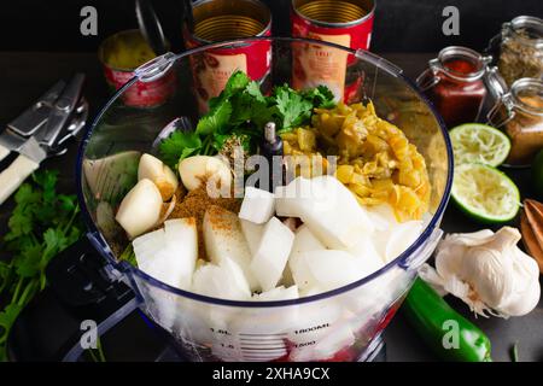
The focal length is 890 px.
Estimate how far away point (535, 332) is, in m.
0.54
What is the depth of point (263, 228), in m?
0.47
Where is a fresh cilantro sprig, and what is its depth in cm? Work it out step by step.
Location: (244, 116)
Edges: (159, 147), (327, 88)
Size in pixels = √((327 - 159)² + (147 - 88)²) = 178 px
Actual size ≈ 10.5 cm
Depth = focal length × actual size / size in pixels = 890 × 10.5 / 178 = 52.5 cm
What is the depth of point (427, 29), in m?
0.69
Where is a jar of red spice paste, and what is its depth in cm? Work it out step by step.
Location: (456, 83)
Edges: (454, 126), (456, 47)
Size in pixels = √((456 - 454)² + (126 - 47)²) = 79 px
Actual size ≈ 5.6 cm
Depth = focal length × actual size / size in pixels = 890 × 5.6 / 79 = 63.1 cm
